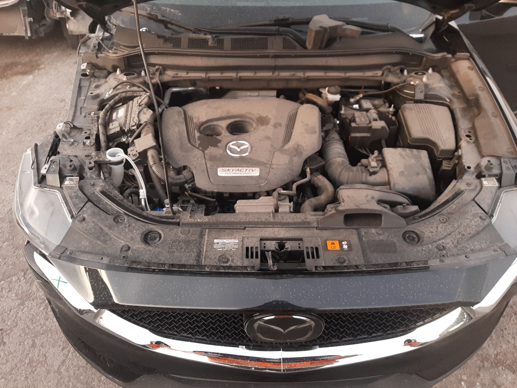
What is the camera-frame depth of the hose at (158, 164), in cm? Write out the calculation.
Opposite edges: (142, 131), (186, 183)
Actual span parallel to the image plane ≈ 24.8 cm
Span in pixels = √((186 − 142)² + (183 − 131)²) = 68 px
Focal length ≈ 390 px
Distance from the camera = focal length × actual span / span in pixels = 390 × 24.8 / 68 = 142.2 cm
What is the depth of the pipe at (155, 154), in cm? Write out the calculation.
Opposite edges: (145, 128), (191, 180)
Actual span parallel to the image plane ≈ 25.2 cm
Span in pixels = √((191 − 145)² + (180 − 128)²) = 69 px
Distance from the camera = focal length × actual span / span in pixels = 390 × 25.2 / 69 = 142.4 cm
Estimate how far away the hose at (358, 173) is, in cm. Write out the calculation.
Opposite edges: (325, 139), (387, 184)
Actual span parallel to the image plane ≈ 27.2 cm
Span in pixels = √((387 − 325)² + (184 − 139)²) = 77 px
Distance from the camera = focal length × actual span / span in pixels = 390 × 27.2 / 77 = 137.8 cm
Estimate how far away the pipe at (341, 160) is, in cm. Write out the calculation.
Opposite edges: (325, 139), (387, 185)
Actual span parallel to the image plane ≈ 27.2 cm
Span in pixels = √((387 − 325)² + (185 − 139)²) = 77 px
Distance from the camera = focal length × actual span / span in pixels = 390 × 27.2 / 77 = 137.8 cm
